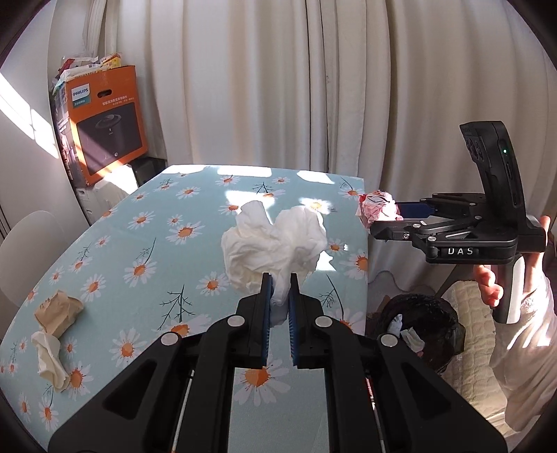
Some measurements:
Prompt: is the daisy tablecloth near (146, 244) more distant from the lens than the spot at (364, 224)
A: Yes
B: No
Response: A

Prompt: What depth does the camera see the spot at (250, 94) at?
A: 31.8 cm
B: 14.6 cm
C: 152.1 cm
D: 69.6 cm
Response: D

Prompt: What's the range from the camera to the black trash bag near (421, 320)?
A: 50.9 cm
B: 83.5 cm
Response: A

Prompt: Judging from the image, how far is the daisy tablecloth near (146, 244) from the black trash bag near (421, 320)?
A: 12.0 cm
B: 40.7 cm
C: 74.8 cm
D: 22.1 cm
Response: C

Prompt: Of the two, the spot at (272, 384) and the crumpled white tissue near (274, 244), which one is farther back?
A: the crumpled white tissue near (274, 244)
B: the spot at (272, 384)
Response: B

